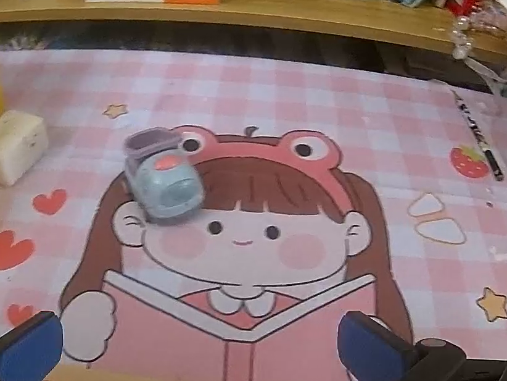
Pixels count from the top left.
* **the small white rectangular charger block at (15, 142) to the small grey-blue toy car at (166, 187) straight line:** 13 centimetres
* **the small grey-blue toy car at (166, 187) width estimate:** 4 centimetres
